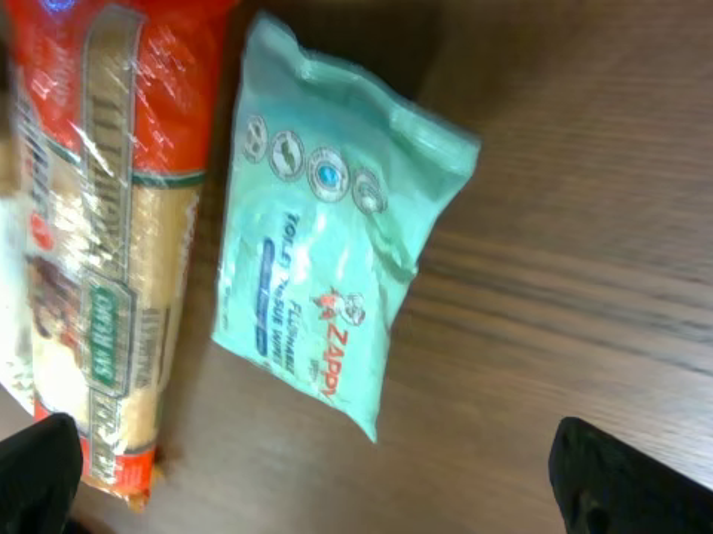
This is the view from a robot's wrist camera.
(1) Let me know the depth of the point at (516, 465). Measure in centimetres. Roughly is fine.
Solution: I'd estimate 19 cm.
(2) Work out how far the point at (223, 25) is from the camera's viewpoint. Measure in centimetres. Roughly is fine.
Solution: 15 cm.
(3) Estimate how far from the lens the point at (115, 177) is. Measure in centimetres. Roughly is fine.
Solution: The camera is 16 cm from the point at (115, 177).
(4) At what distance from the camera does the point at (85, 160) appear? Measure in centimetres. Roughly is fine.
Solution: Depth: 16 cm.
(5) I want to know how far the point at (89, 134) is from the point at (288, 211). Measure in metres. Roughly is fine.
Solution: Estimated: 0.08 m.
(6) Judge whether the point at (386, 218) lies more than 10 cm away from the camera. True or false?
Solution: True
